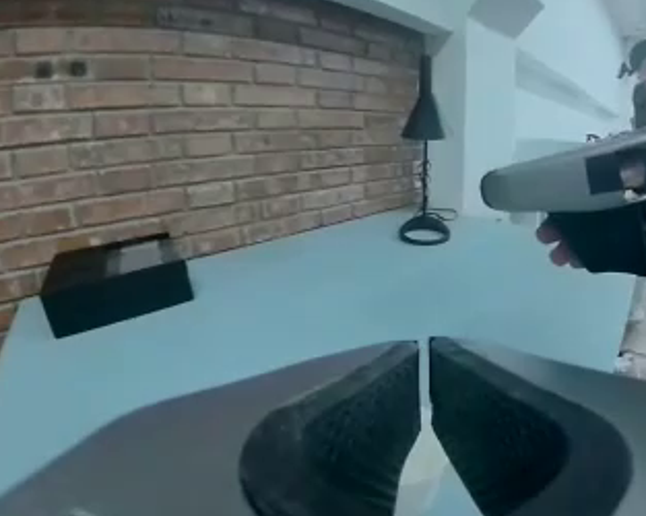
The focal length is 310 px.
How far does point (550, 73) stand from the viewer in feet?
4.59

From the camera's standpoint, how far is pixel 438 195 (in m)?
1.09

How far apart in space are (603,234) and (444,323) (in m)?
0.35

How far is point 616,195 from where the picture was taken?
9.9 centimetres

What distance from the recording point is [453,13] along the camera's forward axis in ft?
2.64

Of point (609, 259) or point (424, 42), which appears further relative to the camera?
point (424, 42)

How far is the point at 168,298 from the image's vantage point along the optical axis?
57.5 centimetres

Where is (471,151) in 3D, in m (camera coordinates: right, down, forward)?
(0.522, -0.375, 0.980)

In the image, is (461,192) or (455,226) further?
(461,192)

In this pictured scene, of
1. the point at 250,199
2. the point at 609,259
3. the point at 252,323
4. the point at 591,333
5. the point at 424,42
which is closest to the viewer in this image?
the point at 609,259

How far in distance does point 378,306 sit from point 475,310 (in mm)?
165

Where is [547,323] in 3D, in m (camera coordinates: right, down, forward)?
(0.341, 0.121, 0.412)

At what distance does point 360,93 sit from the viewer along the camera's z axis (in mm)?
893

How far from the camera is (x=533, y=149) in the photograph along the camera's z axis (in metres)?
1.30

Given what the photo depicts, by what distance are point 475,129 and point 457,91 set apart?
0.16 metres

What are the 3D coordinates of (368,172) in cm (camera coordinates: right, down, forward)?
(14.2, -28.1, 100.2)

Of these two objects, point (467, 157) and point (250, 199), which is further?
point (467, 157)

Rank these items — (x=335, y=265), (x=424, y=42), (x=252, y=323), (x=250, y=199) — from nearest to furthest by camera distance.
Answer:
(x=252, y=323) < (x=335, y=265) < (x=250, y=199) < (x=424, y=42)

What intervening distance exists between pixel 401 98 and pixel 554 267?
0.78 metres

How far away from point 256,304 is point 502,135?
3.707 ft

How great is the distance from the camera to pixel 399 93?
97.6 centimetres

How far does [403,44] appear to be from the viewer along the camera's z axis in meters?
0.91

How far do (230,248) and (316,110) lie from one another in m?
0.44
